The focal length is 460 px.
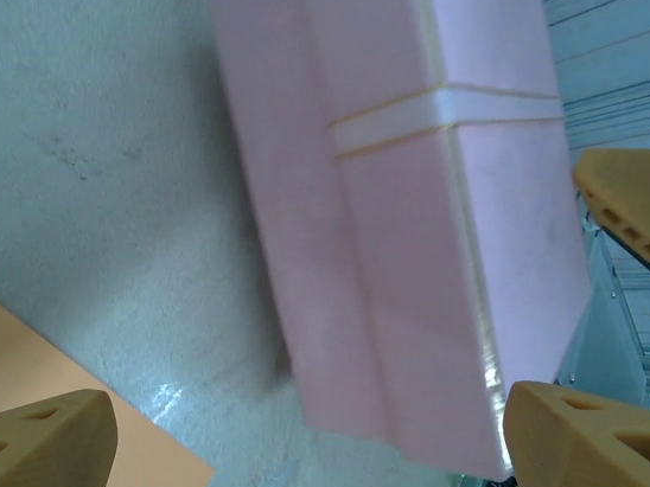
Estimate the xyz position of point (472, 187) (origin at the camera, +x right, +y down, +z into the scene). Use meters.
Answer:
(0.035, -0.013, 0.112)

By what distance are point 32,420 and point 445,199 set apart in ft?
0.31

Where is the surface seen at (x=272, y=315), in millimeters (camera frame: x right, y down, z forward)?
(-20, 28, 177)

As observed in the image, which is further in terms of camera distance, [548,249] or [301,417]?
[301,417]

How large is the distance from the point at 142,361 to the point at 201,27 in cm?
11.7

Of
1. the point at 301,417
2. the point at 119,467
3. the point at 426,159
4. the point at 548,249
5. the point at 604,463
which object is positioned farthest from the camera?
the point at 301,417

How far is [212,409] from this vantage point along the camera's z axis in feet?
0.51

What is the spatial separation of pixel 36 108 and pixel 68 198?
0.085 ft

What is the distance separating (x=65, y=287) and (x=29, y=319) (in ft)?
0.04

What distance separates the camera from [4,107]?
0.12 metres

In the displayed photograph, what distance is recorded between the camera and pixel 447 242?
0.368 feet

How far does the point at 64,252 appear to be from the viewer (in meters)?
0.12

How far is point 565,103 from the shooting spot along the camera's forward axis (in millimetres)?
428

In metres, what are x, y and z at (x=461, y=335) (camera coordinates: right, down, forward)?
(0.034, 0.023, 0.116)

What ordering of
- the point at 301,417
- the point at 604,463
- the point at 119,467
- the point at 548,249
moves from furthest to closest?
the point at 301,417, the point at 548,249, the point at 119,467, the point at 604,463

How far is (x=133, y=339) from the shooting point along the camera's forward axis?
0.448 feet

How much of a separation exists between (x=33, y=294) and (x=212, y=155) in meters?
0.07

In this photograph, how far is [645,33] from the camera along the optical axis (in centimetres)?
36.5

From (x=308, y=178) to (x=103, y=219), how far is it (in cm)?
6.2

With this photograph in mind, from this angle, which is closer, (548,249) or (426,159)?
(426,159)

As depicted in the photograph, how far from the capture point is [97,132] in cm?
13.3

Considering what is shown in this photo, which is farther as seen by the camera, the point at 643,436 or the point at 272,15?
the point at 272,15

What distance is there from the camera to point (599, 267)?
48.4 cm
